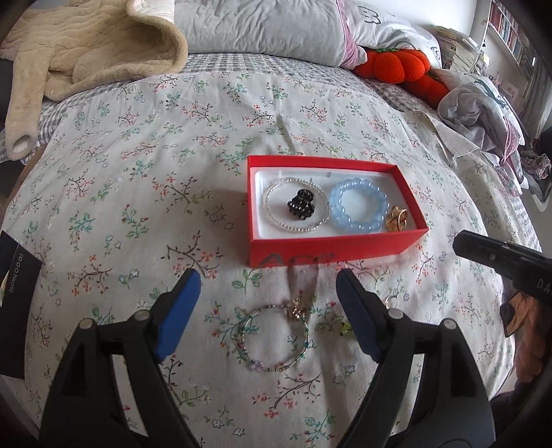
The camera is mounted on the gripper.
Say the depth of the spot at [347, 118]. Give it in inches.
15.0
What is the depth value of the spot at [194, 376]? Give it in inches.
5.1
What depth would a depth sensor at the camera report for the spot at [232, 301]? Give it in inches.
6.8
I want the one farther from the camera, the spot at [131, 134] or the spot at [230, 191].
spot at [131, 134]
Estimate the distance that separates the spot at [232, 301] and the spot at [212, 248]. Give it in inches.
2.2
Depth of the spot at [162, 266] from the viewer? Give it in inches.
6.9
